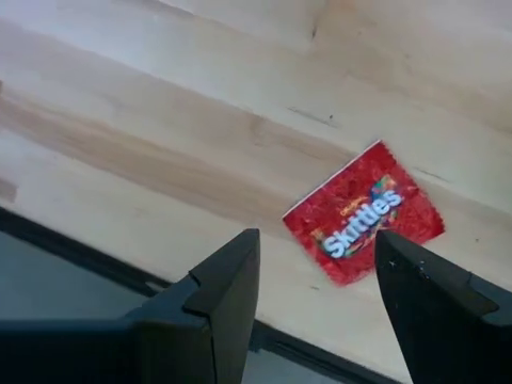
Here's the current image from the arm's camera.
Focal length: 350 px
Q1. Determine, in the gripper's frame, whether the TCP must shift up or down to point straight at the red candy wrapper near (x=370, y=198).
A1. It's down.

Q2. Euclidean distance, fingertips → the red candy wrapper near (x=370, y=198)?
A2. I estimate 12.2 centimetres.

